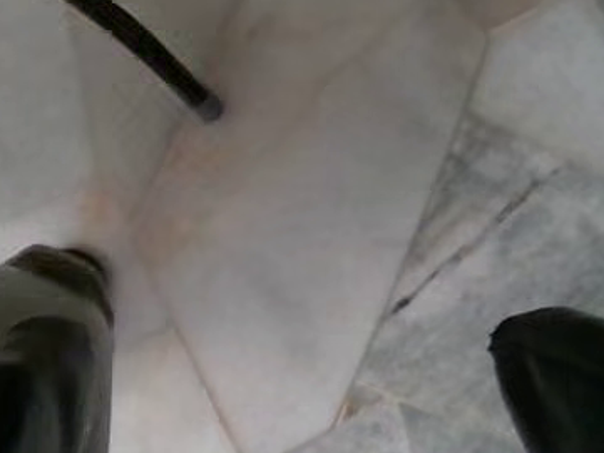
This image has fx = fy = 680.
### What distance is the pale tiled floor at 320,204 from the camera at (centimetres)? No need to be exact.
about 64 cm

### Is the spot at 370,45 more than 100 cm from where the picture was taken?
nope

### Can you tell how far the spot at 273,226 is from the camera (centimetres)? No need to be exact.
about 63 cm

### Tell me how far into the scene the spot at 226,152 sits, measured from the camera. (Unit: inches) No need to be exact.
about 24 in

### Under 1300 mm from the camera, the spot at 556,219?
yep

